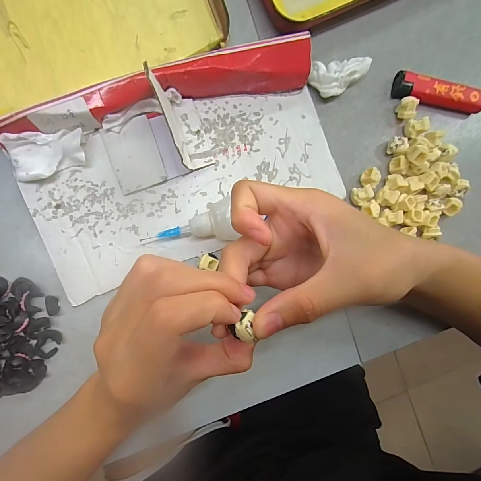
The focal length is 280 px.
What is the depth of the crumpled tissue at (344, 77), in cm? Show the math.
Endpoints: (308, 76), (368, 70)
Real size ≈ 4.8 cm
Size in the image = √((368 - 308)² + (76 - 70)²) = 60 px
Distance = focal length × real size / size in the image = 280 × 4.8 / 60 = 22.4 cm
